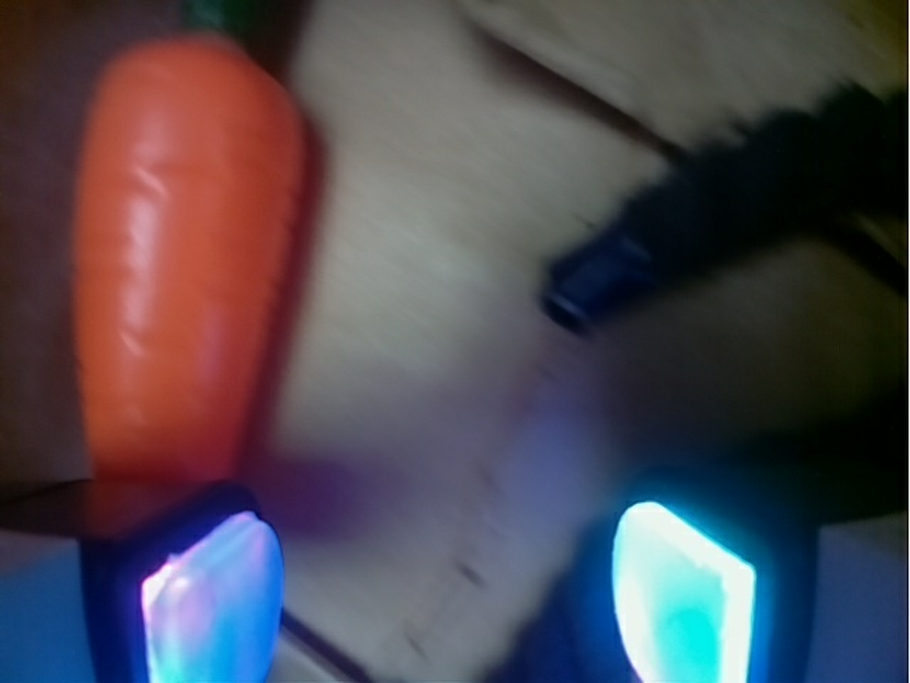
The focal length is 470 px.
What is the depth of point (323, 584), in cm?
8.3
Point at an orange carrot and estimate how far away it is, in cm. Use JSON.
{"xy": [191, 178], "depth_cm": 6.0}
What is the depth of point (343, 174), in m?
0.081
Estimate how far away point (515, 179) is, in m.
0.078
